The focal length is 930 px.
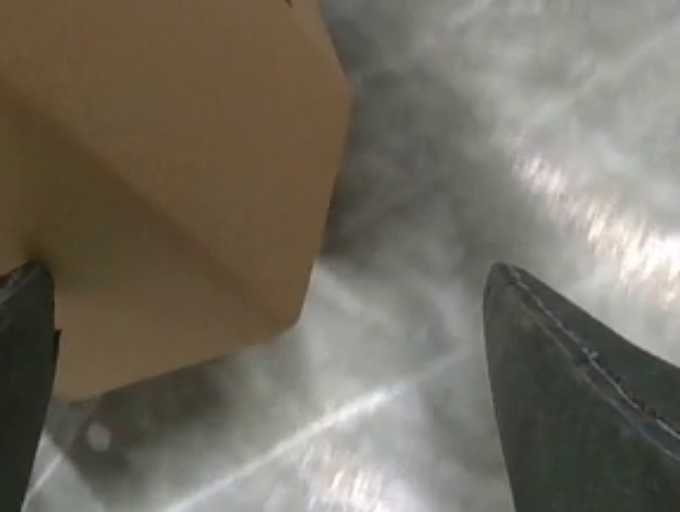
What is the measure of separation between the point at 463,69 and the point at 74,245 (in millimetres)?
109

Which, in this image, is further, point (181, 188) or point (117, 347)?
point (117, 347)

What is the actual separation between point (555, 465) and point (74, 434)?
0.167 m

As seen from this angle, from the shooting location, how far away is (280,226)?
0.581 ft

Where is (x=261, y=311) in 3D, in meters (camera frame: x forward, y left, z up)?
(0.177, 0.015, -0.010)

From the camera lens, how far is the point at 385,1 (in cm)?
23.6

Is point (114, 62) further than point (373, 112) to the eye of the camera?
No

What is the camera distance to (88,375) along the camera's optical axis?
0.604 feet

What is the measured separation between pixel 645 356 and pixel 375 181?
125 millimetres

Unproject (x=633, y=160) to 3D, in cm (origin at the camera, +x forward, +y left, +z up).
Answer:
(19.7, -6.1, 2.0)

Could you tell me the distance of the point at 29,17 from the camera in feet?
0.421

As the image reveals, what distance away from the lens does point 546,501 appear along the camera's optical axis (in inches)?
4.45

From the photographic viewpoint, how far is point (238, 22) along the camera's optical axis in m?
0.161

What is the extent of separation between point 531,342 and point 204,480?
0.127 m

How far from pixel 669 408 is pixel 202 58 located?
97 mm

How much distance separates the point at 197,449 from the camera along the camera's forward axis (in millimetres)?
227

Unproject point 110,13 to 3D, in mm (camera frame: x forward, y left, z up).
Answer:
(138, 35, 37)

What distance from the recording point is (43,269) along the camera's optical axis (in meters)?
0.139

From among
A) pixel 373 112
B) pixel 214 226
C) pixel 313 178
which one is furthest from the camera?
pixel 373 112

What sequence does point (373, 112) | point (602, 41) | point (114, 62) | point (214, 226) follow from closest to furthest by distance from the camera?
point (114, 62), point (214, 226), point (602, 41), point (373, 112)

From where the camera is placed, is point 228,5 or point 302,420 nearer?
point 228,5

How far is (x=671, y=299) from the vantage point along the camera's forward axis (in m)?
0.187

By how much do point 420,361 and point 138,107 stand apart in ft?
0.301
